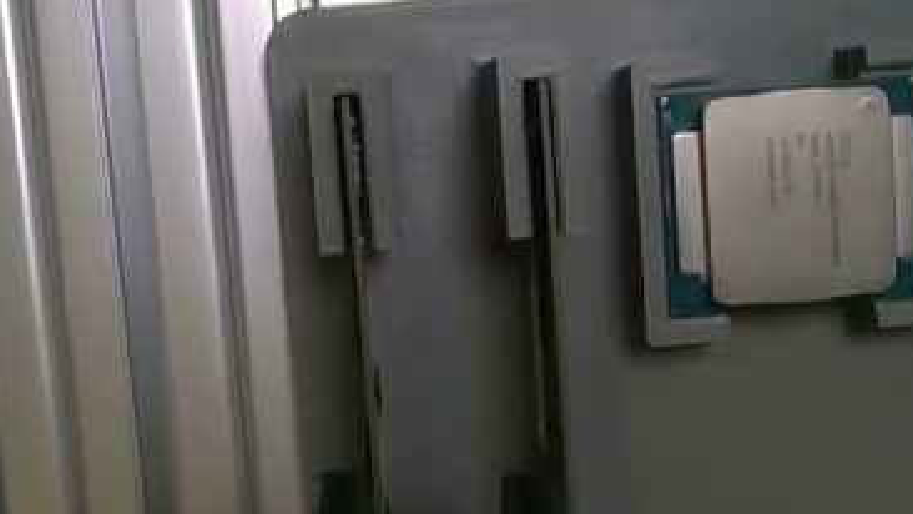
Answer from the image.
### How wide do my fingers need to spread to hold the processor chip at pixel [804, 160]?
3.7 cm

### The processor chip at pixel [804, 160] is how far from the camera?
19.4 cm

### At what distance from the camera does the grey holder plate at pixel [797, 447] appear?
21.3 cm

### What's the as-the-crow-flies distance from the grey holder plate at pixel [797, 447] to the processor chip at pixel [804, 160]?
6.4 cm

